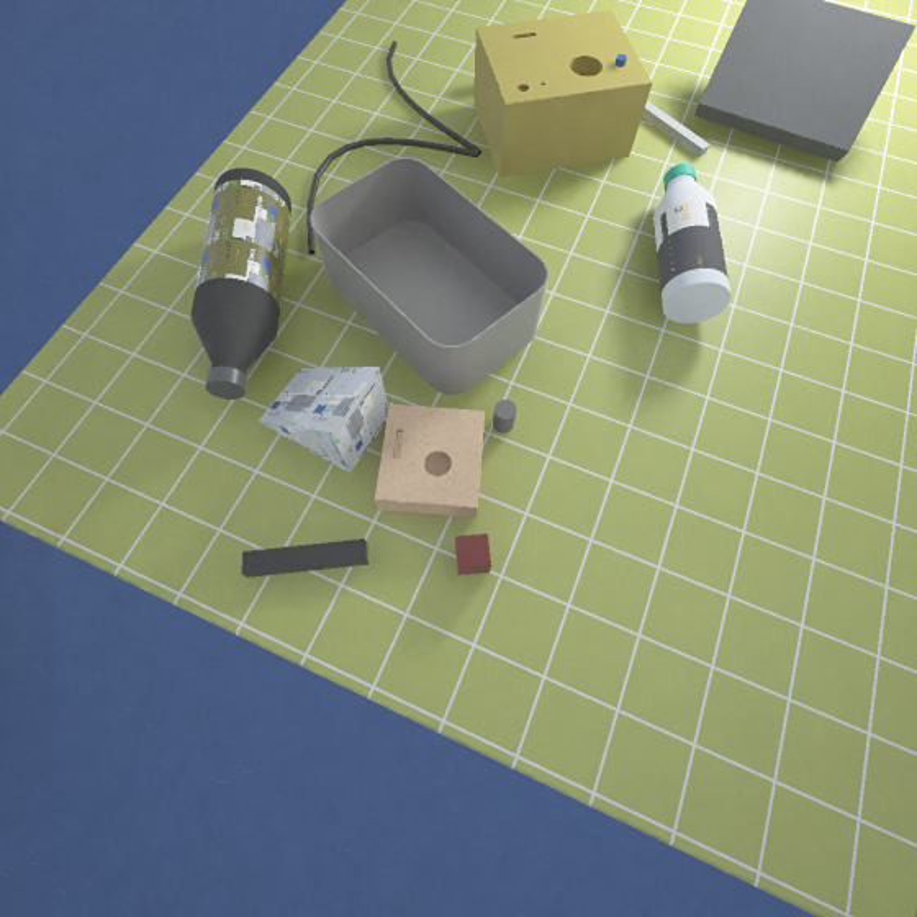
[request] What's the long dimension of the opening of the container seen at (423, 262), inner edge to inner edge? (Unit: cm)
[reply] approximately 19.2 centimeters
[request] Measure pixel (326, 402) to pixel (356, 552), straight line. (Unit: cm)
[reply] approximately 11.6 centimeters
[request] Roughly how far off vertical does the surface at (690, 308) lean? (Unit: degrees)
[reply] approximately 0°
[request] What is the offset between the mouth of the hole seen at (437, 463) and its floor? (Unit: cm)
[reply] approximately 1.2 centimeters
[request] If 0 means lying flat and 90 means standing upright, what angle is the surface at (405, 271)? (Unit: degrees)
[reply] approximately 0°
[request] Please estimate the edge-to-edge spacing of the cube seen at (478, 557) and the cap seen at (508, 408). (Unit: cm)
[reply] approximately 9.5 centimeters
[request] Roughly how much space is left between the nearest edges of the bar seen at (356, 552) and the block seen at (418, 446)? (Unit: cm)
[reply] approximately 2.8 centimeters
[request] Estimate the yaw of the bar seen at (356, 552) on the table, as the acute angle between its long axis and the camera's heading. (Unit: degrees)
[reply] approximately 83°
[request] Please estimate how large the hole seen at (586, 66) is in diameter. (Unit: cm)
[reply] approximately 3.2 centimeters
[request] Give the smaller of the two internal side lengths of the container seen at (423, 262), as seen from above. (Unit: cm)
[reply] approximately 11.8 centimeters
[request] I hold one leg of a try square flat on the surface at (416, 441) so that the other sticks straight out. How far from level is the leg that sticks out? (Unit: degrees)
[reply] approximately 90°
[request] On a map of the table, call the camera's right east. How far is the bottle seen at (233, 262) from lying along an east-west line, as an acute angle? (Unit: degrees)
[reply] approximately 88°
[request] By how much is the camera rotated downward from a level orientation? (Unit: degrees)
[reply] approximately 67°
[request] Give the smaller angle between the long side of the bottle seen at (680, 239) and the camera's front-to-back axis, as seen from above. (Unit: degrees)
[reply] approximately 3°
